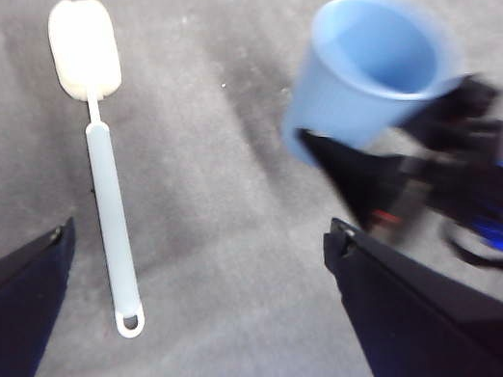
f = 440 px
- the handle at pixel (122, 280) depth (cm): 31.9
- Gripper-view vertical move to the handle: down
- the handle lateral displacement from the gripper axis (cm): left by 5.7
